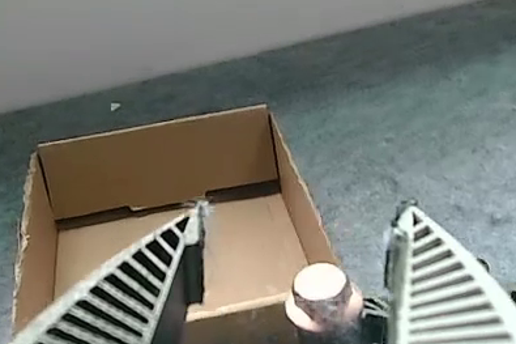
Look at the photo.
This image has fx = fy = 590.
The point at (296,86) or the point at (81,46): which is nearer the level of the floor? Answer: the point at (296,86)
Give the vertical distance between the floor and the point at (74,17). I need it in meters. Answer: approximately 0.069m
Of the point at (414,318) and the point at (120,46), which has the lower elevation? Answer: the point at (120,46)
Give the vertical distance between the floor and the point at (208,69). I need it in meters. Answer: approximately 0.000m
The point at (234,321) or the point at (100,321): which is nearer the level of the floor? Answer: the point at (234,321)
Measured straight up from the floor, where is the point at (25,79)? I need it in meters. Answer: approximately 0.025m
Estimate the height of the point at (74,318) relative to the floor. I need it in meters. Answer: approximately 0.192m
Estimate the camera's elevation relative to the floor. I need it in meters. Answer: approximately 0.271m
